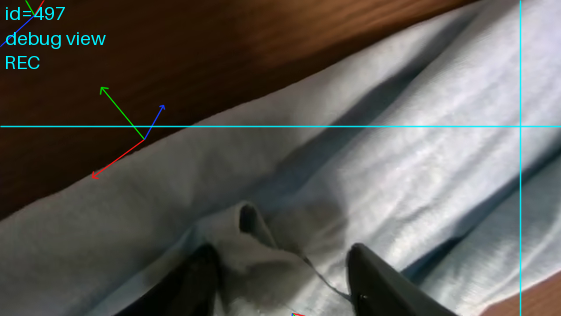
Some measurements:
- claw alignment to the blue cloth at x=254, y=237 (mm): 8 to the left, then 6 up
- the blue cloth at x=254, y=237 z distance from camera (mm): 96
